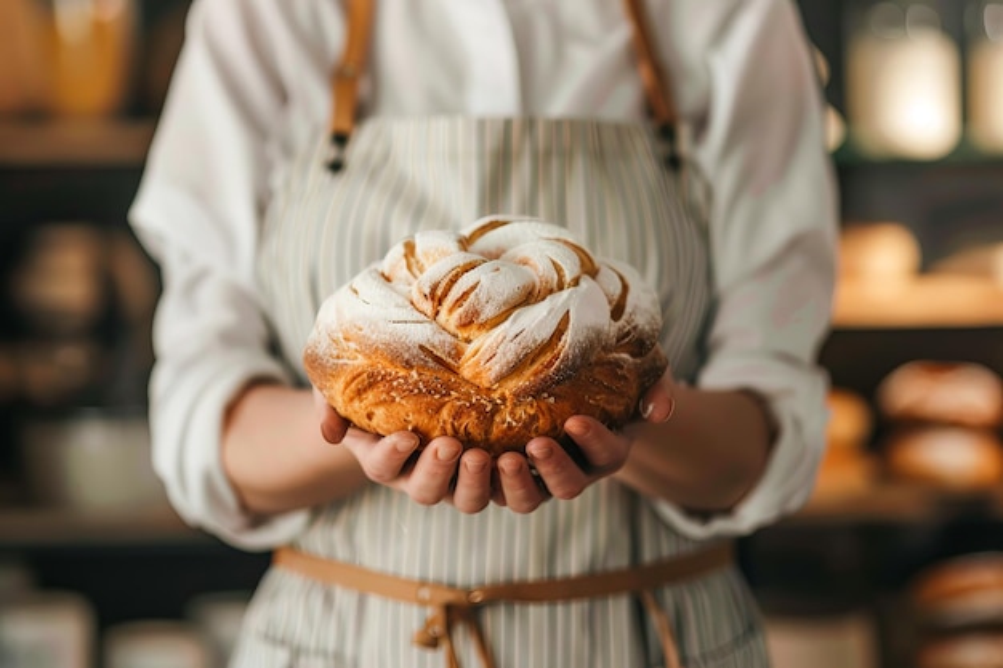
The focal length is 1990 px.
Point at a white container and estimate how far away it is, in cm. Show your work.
Pixel: (92, 462)
Endpoints: (21, 447), (162, 484)
Size in pixels = √((162 - 21)² + (484 - 447)²) = 146 px
True size ≈ 16.0 cm
Depth = focal length × true size / size in pixels = 1990 × 16.0 / 146 = 218.1 cm
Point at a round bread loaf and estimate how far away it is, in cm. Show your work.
Pixel: (486, 335)
Endpoints: (306, 348), (659, 325)
Size in pixels = √((659 - 306)² + (348 - 325)²) = 354 px
True size ≈ 19.1 cm
Depth = focal length × true size / size in pixels = 1990 × 19.1 / 354 = 107.4 cm
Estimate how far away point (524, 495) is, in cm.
107.1
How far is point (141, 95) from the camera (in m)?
2.298
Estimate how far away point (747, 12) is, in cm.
141.7
